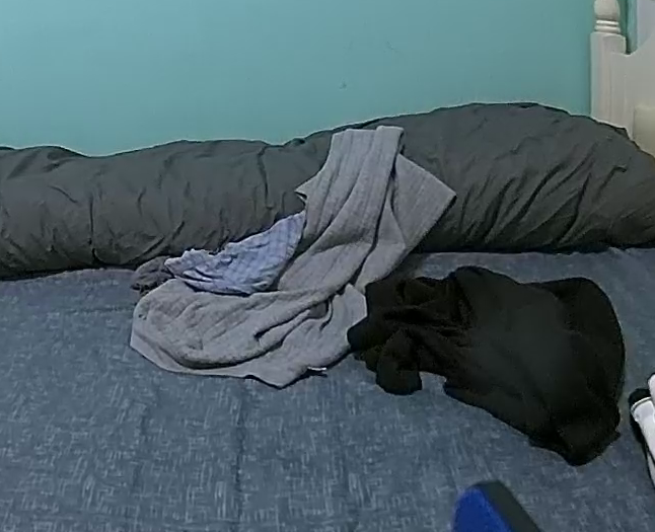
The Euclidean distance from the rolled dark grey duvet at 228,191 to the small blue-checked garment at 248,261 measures 166 mm.
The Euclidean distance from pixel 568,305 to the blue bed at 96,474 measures 608 mm.
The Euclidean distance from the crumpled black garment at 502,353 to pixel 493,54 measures 917 mm.
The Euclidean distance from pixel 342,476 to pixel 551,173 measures 699 mm.
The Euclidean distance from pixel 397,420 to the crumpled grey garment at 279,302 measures 291 mm.
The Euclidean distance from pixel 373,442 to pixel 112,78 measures 977 mm.
